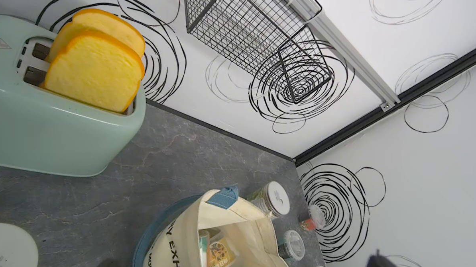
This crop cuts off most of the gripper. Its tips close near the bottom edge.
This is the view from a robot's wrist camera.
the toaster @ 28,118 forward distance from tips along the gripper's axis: 227 mm.
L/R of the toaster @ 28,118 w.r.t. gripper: Left.
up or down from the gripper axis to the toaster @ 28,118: Down.
